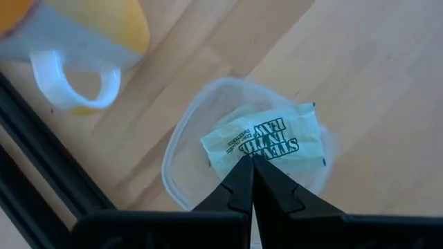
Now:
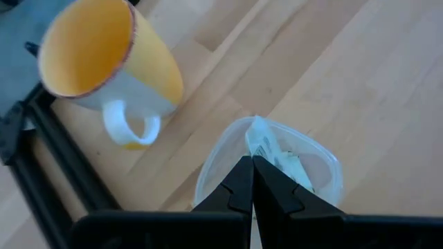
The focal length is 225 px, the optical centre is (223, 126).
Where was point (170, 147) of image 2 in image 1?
[137, 106]
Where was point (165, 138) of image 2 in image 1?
[130, 95]
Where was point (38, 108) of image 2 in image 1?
out of view
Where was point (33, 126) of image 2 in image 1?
out of view
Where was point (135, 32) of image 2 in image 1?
out of view
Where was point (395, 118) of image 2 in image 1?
[396, 81]
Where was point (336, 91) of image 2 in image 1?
[334, 45]
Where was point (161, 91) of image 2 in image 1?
[116, 38]
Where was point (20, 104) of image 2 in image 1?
out of view
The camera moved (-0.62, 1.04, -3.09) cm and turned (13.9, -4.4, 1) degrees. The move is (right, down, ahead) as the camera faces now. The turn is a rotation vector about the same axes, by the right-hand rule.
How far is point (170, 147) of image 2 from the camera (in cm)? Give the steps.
In image 1: (137, 106)
Lens distortion: small
Without the rotation = (137, 106) rotated by (-13.9, 4.4, -1) degrees = (156, 162)
Shift in y = 162 - 147 = 15 px
Pixels from centre = 162 - 126 = 36 px
Depth = (focal length * move down - pixels from centre * move ahead) / shift = (225 * 1.04 - 36 * (-3.09)) / 15 = (234 - (-111.24)) / 15 = 345.24 / 15 = 23.0 cm
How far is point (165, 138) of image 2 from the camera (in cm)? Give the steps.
In image 1: (130, 95)
Lens distortion: small
Without the rotation = (130, 95) rotated by (-13.9, 4.4, -1) degrees = (150, 151)
Shift in x = 150 - 165 = -15 px
Pixels from centre = 150 - 223 = -73 px
Depth = (focal length * move right - pixels from centre * move ahead) / shift = (225 * (-0.62) - (-73) * (-3.09)) / (-15) = (-139.5 - 225.57) / (-15) = -365.07 / (-15) = 24.3 cm
